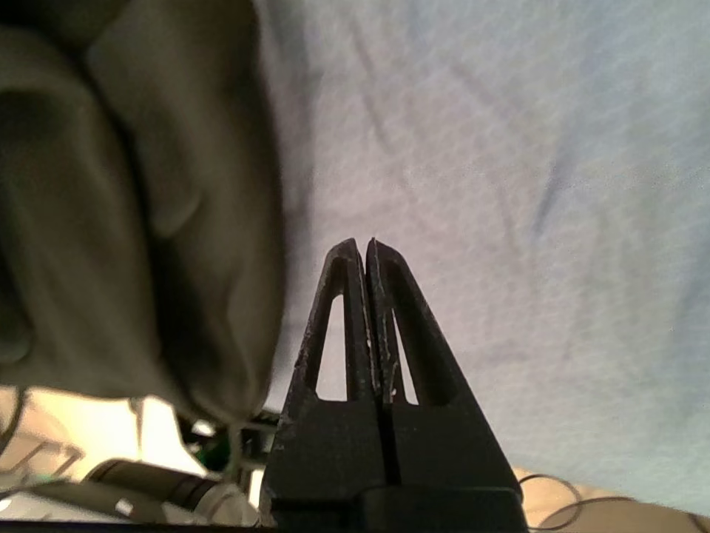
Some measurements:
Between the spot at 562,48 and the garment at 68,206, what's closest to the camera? That would be the spot at 562,48.
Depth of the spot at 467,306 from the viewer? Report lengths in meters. It's roughly 0.243 meters from the lens.
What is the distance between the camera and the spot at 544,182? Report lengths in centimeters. Estimated at 21.1 centimeters.
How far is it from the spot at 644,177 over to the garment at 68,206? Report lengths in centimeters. 26.4 centimeters
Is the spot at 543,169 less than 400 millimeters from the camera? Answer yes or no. Yes.
